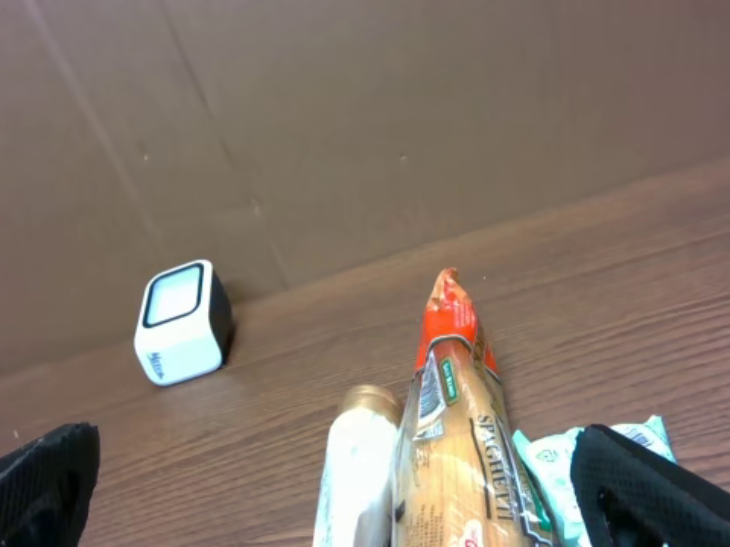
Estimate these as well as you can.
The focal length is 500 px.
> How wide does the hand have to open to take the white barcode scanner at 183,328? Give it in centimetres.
11.3 cm
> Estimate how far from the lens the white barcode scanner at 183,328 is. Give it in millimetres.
524 mm
